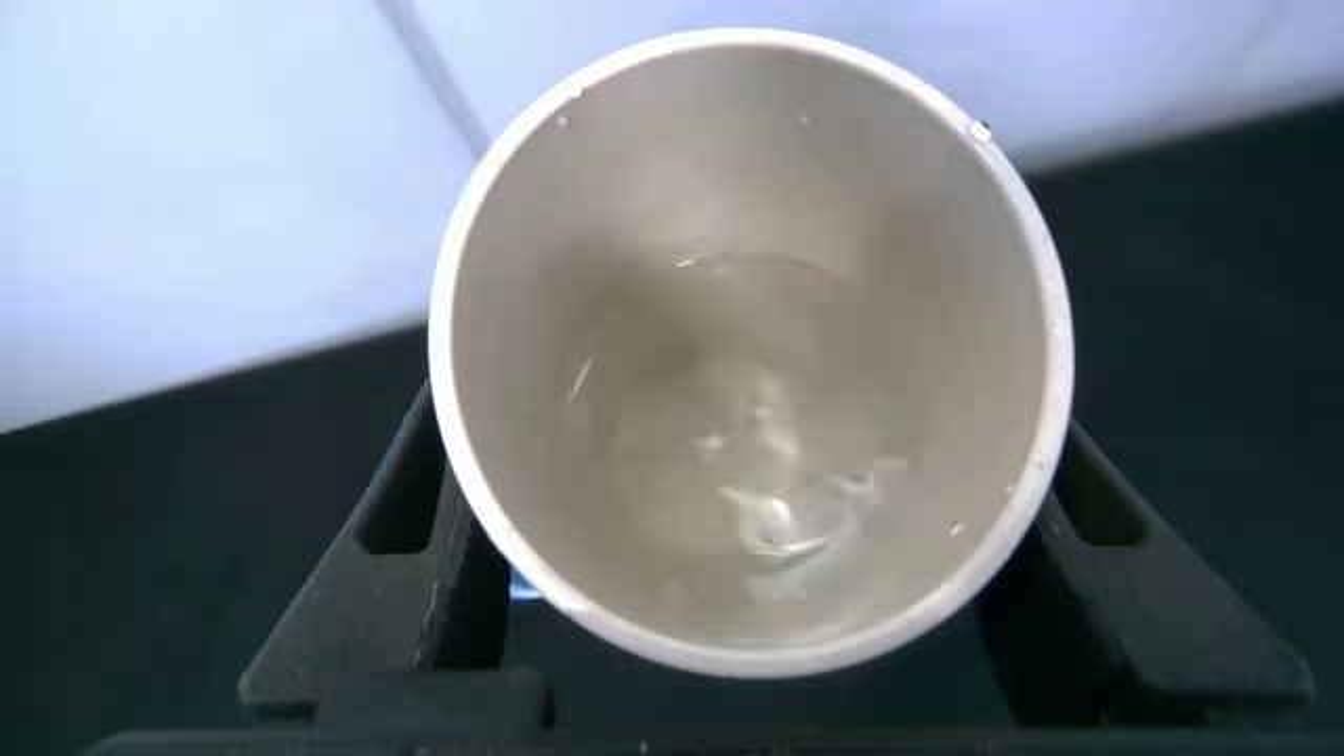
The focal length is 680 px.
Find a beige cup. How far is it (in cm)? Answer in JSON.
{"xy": [752, 337], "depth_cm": 12.6}
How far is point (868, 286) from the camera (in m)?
0.11
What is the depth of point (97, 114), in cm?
27.1
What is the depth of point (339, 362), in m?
0.42
